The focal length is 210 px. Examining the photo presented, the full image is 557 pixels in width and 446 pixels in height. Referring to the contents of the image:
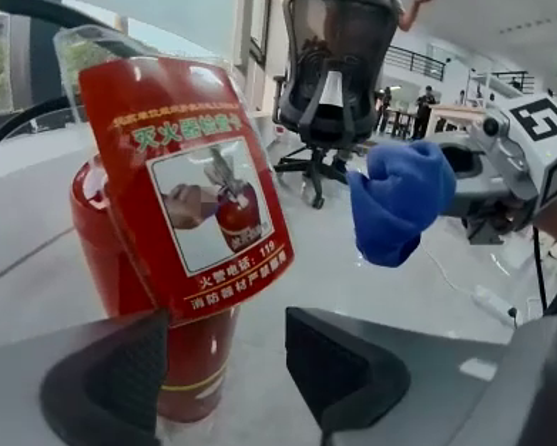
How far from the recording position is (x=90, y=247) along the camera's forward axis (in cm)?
8.8

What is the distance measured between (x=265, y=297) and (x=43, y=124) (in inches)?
26.29

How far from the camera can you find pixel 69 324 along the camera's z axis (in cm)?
20.9

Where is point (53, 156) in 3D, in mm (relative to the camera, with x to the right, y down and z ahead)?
(-248, -74, 150)

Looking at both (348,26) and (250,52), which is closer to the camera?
(348,26)

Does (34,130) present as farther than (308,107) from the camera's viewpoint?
No

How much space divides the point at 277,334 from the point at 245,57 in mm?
2013

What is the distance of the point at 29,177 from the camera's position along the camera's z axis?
0.397 ft

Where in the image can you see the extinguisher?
(184,204)

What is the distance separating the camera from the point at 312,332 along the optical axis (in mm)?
73

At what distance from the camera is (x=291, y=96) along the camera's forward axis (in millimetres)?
980

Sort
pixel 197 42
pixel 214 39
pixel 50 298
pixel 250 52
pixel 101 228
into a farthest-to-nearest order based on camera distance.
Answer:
pixel 250 52 → pixel 214 39 → pixel 197 42 → pixel 50 298 → pixel 101 228

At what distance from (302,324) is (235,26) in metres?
2.10

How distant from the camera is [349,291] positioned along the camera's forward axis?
0.64m

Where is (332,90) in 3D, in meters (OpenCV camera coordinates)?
(0.266, -0.583, 0.884)

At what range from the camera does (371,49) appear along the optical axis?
0.80 metres

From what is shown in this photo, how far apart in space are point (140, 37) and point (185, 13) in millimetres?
421

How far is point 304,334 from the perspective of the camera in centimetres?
7.8
